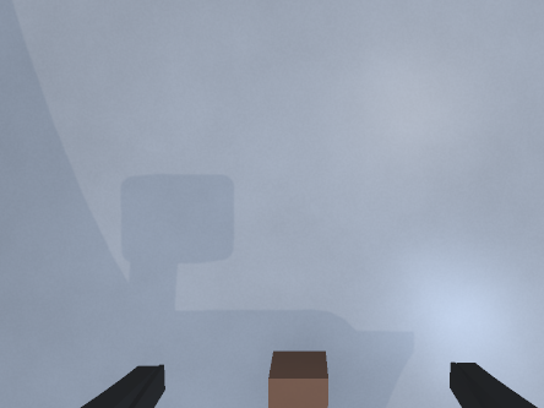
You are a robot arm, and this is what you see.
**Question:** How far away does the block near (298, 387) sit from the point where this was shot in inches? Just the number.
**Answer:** 5

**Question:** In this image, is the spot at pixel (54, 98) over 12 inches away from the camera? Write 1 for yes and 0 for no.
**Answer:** 0

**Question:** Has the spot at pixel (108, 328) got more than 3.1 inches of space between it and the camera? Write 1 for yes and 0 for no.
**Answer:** 1

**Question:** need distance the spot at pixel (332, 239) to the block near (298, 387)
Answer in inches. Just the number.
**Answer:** 2

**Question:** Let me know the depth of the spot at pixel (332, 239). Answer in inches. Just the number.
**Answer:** 5

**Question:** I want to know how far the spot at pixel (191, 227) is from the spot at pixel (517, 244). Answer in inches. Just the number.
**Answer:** 4

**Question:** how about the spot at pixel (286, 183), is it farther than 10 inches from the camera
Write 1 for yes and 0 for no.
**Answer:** 0

